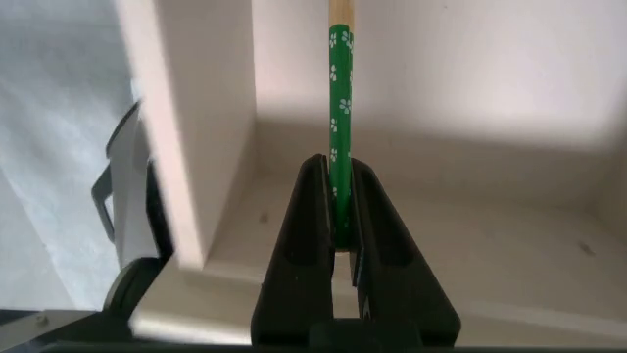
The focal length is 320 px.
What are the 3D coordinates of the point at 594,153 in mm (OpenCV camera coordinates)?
(247, -21, 274)

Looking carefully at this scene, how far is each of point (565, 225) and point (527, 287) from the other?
10.1cm

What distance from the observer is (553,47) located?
0.243 meters

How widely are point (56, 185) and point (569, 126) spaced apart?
117.7 cm

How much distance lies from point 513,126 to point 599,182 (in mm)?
94

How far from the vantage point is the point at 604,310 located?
199 millimetres

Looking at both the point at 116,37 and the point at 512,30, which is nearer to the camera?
the point at 512,30

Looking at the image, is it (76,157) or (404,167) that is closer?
(404,167)

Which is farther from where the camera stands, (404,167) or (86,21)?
(86,21)

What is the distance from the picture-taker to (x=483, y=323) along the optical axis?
7.80 inches

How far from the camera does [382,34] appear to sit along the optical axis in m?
0.255

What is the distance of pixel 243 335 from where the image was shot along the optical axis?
18.9cm

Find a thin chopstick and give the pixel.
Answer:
[340,88]

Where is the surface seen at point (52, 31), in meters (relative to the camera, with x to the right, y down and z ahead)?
(-0.562, -0.317, 0.682)

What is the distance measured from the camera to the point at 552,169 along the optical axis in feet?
0.935

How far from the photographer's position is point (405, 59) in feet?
0.859

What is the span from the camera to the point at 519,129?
0.905 ft

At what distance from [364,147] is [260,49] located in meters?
0.128
